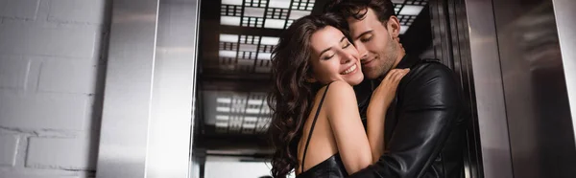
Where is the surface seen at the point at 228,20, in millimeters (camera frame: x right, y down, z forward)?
(-288, -329, 2582)

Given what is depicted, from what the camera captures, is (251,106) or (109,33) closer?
(109,33)

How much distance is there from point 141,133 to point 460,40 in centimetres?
98

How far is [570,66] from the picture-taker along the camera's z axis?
1.29 m

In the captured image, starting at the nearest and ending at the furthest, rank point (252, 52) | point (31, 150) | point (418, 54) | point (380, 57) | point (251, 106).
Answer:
1. point (31, 150)
2. point (380, 57)
3. point (418, 54)
4. point (252, 52)
5. point (251, 106)

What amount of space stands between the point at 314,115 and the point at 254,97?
2.78 metres

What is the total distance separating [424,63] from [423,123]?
0.72 feet

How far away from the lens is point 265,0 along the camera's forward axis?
7.94 feet

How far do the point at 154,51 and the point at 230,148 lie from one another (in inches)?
114

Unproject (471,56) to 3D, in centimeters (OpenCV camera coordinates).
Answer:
(54, -9, 157)

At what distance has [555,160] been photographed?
1312 mm

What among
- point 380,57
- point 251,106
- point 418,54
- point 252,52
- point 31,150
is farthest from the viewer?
point 251,106

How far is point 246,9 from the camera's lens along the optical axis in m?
2.51

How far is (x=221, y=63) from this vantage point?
130 inches

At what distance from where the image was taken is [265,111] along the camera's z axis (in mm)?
4660

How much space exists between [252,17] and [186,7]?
1.15 meters

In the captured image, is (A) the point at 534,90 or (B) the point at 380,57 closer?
(A) the point at 534,90

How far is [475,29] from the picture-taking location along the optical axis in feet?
5.19

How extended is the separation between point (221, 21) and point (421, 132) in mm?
1458

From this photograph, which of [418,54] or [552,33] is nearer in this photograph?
[552,33]

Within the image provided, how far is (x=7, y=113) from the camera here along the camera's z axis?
128cm

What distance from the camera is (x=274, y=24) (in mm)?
2742

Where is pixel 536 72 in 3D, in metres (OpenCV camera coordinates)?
(0.64, -0.04, 1.39)
